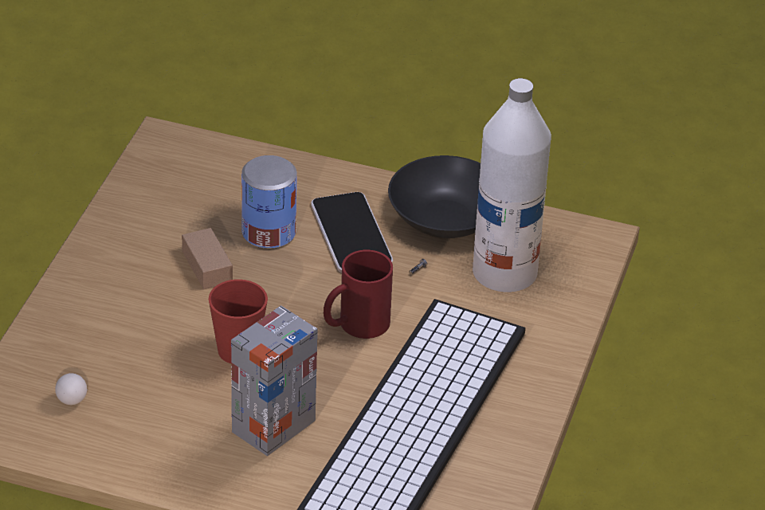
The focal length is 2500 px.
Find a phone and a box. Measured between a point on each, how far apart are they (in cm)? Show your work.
Phone: pixel (348, 225), depth ≈ 343.1 cm
Box: pixel (273, 380), depth ≈ 302.4 cm
Difference in the image plane ≈ 21.0 cm
Depth difference = 343.1 - 302.4 = 40.7 cm
Straight-line distance = √(difference in the image plane² + depth difference²) = √(21.0² + 40.7²) = 45.8 cm
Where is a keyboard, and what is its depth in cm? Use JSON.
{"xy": [417, 413], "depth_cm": 314.2}
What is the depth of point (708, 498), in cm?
431.6
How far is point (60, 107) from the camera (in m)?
5.095
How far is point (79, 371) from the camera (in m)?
3.203
